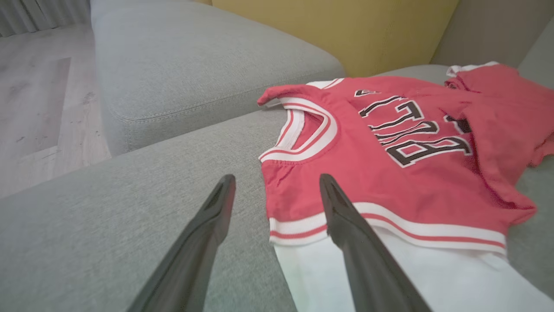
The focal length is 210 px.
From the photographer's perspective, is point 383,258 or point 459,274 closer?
point 383,258

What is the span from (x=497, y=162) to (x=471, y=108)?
0.194 feet

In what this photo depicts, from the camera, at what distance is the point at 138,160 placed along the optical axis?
212mm

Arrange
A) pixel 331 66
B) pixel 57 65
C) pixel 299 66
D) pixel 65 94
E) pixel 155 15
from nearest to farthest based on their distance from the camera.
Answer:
pixel 299 66 < pixel 331 66 < pixel 155 15 < pixel 65 94 < pixel 57 65

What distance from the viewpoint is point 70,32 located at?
6.530 feet

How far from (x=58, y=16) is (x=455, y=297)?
3.689 meters

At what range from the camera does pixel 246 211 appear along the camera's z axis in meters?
0.160

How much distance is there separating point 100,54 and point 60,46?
1.904 metres

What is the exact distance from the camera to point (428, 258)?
0.418 ft

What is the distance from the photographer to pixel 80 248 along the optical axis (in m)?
0.140

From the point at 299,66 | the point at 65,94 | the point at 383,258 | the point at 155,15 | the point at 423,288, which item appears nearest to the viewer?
the point at 383,258

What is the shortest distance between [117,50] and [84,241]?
57.0 cm

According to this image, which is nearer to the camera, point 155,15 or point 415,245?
point 415,245

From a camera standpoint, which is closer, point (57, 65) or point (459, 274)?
point (459, 274)

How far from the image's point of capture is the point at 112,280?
12.5cm

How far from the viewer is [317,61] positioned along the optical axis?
0.511 m

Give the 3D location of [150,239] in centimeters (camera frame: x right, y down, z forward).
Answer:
(-8.8, 5.1, 14.5)

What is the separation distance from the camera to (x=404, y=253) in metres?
0.130

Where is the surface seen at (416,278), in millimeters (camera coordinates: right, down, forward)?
(81, 66, 120)

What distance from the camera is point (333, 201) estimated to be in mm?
85

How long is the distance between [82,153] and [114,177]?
80.8cm

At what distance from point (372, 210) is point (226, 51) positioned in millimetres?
474

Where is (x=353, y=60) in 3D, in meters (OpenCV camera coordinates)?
(0.208, -0.287, 0.569)
